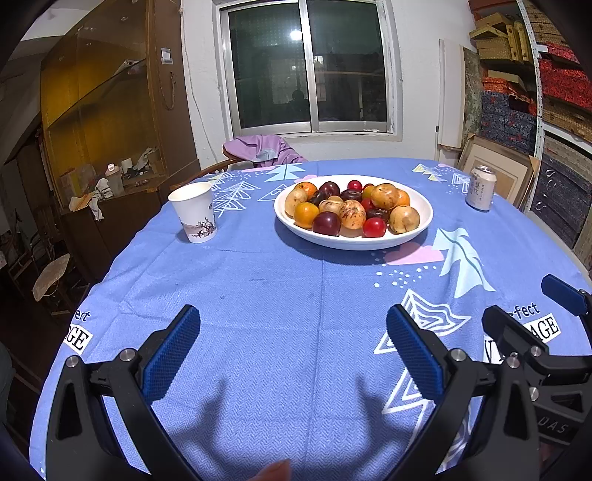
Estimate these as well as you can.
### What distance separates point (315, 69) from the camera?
Point (315, 69) sits about 46.4 in away.

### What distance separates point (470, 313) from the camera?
Point (470, 313) sits about 6.7 in away.

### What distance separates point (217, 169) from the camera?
Point (217, 169) sits about 45.5 in away.

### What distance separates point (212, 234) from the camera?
Point (212, 234) sits about 14.3 in away.

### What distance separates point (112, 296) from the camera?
Point (112, 296) sits about 9.5 in away.

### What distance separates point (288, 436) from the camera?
Point (288, 436) sits about 4.8 in away.

